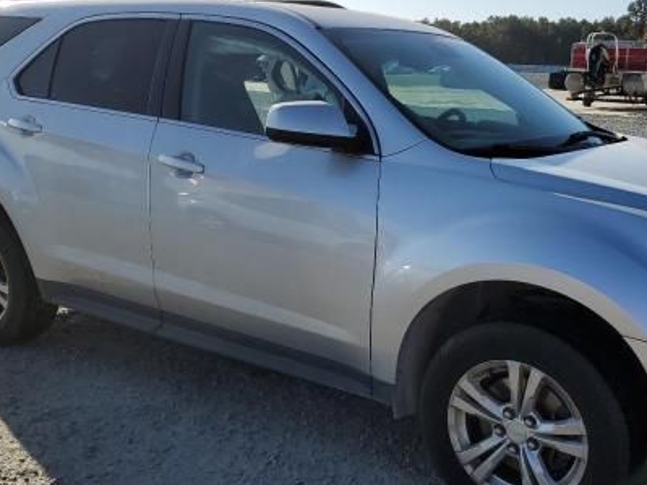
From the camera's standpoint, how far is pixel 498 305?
9.39 ft

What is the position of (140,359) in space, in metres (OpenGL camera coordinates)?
(-0.97, -0.63, -4.49)

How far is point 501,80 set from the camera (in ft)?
13.0

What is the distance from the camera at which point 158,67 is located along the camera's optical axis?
3.79 meters

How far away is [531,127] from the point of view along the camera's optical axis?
351 centimetres

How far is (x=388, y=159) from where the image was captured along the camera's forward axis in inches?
119

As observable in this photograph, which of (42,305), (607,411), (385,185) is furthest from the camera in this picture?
(42,305)

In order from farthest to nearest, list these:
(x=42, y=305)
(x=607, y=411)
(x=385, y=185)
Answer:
(x=42, y=305), (x=385, y=185), (x=607, y=411)

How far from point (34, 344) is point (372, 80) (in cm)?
255

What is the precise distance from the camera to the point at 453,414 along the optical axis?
290 cm

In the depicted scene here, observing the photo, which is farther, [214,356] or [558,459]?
[214,356]

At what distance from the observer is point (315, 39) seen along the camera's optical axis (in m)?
3.35

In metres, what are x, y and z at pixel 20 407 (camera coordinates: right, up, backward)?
(-1.38, -0.76, -3.88)

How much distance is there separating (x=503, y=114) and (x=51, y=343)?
278 cm

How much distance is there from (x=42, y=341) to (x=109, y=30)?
5.83 feet

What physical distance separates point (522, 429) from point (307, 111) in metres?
1.37

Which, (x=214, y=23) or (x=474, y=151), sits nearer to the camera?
(x=474, y=151)

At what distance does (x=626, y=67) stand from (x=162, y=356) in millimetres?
23464

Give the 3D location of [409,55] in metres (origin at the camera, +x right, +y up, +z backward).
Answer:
(0.38, 0.82, -3.63)

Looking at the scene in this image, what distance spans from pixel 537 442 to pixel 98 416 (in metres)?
2.05

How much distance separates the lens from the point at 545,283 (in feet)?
8.52

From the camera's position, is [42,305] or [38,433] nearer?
[38,433]

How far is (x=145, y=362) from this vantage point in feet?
14.6
